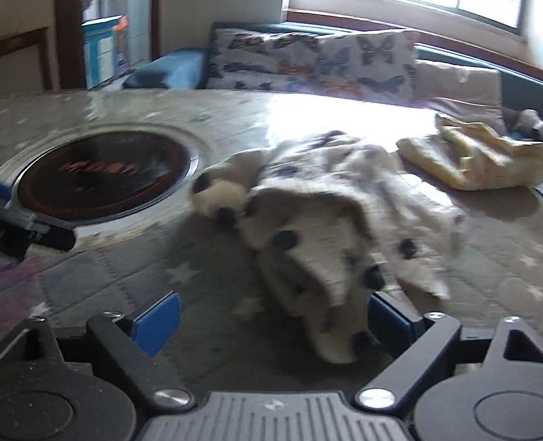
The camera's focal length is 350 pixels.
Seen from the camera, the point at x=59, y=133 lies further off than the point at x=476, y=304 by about 0.233 m.
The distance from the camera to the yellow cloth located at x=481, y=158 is 0.401 m.
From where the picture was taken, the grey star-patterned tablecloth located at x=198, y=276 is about 0.262 m away.
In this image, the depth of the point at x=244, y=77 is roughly 1.736 m.
